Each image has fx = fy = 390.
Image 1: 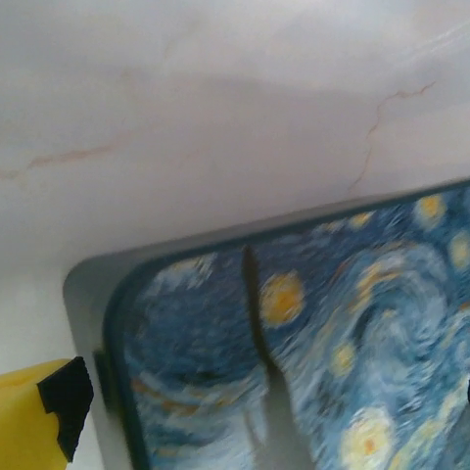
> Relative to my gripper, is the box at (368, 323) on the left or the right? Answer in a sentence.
Relative to the gripper, the box at (368, 323) is on the right.
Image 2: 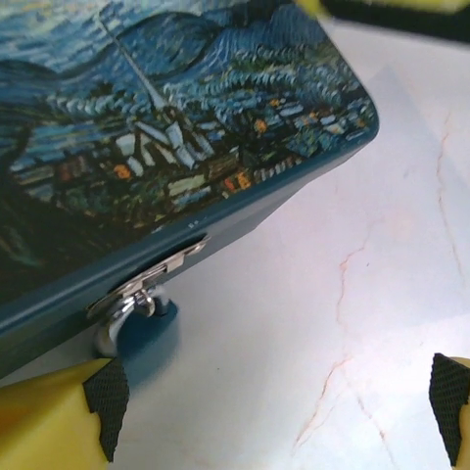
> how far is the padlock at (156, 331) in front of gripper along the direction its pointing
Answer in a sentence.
Moving straight along its axis, the tool tip reaches the level of the padlock at (156, 331) after 36 millimeters.
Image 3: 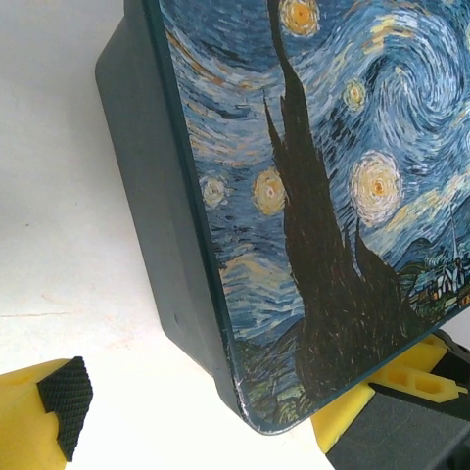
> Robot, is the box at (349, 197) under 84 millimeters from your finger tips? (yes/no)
Yes.
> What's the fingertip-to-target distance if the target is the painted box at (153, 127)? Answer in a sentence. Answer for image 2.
The distance separating the painted box at (153, 127) from the fingertips is 63 millimeters.
